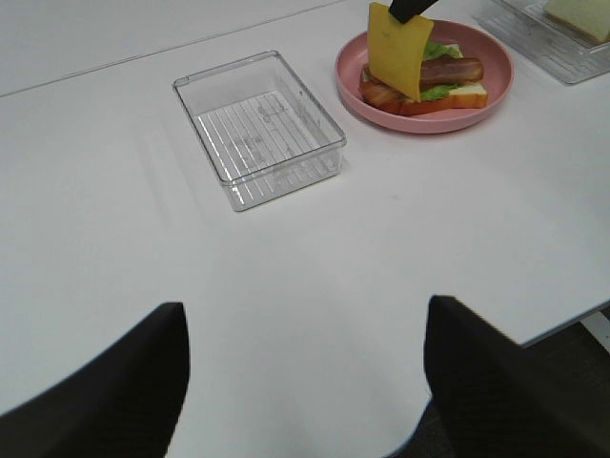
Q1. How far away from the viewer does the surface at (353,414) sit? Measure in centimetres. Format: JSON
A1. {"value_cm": 34.2}

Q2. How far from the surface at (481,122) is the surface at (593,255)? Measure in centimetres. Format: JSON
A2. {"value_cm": 19.3}

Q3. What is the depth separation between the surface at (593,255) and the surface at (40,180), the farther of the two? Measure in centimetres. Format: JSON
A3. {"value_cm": 10.6}

